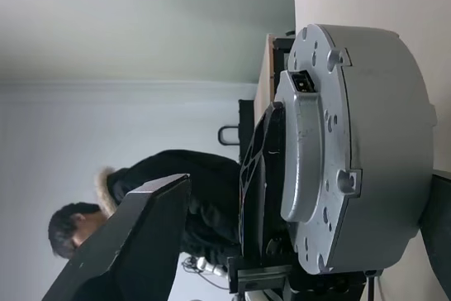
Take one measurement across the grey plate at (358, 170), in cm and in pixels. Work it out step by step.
Actual span ~ 7.4 cm
Edges: (352, 27), (363, 270)
Span in pixels = sqrt((363 - 352)**2 + (270 - 27)**2) = 243 px
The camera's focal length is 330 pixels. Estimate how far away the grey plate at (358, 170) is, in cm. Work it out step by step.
Distance = focal length * actual span / span in pixels = 330 * 7.4 / 243 = 10.0 cm
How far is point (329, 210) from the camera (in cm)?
9.0
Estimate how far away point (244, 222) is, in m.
0.150
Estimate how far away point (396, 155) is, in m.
0.082
